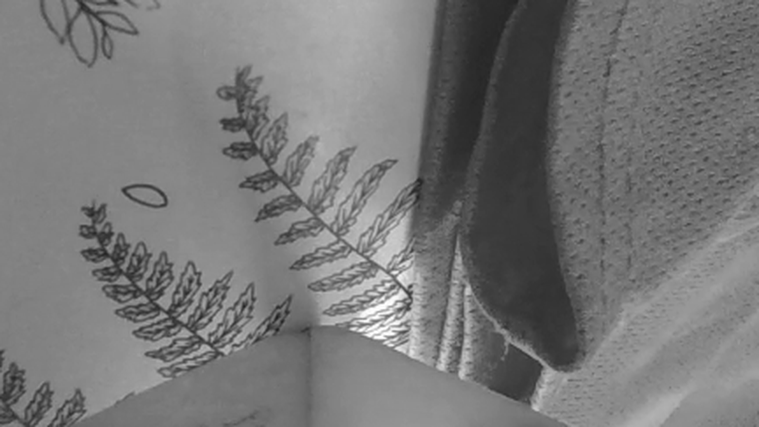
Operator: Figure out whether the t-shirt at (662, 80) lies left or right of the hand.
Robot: Right
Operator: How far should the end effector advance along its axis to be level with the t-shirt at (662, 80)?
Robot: 6mm
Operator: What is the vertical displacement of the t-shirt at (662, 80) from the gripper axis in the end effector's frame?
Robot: 40mm up
